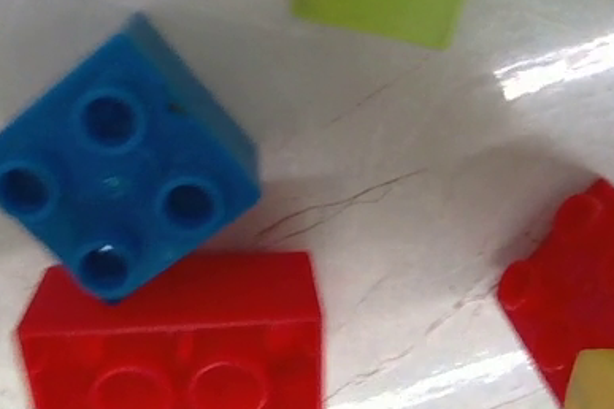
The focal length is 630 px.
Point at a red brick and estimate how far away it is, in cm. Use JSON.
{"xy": [176, 362], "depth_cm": 9.8}
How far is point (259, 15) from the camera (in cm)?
10.0
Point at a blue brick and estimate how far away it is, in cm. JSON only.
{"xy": [115, 156], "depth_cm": 8.7}
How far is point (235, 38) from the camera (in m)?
0.10
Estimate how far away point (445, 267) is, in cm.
12.0
